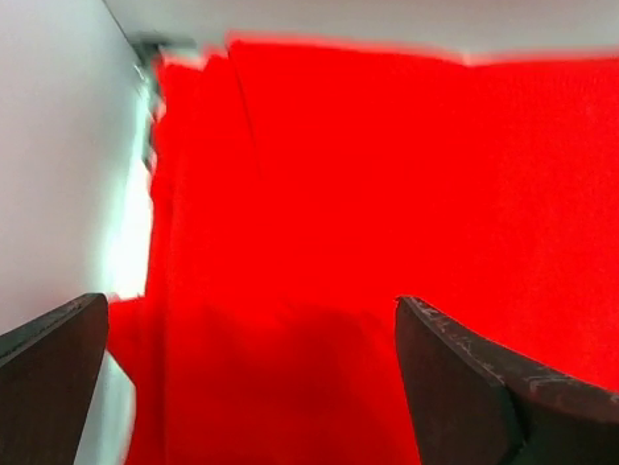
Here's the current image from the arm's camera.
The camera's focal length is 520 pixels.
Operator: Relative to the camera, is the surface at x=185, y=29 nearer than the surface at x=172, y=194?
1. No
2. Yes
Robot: 1
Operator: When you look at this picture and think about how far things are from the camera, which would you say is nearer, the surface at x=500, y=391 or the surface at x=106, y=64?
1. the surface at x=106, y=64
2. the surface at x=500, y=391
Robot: 2
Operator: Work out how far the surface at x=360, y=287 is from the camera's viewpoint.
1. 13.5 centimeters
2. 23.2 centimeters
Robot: 2
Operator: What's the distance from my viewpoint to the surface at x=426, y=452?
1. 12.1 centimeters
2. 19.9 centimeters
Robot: 1
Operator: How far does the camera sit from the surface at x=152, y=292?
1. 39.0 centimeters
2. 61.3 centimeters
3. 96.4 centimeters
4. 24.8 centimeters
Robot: 4
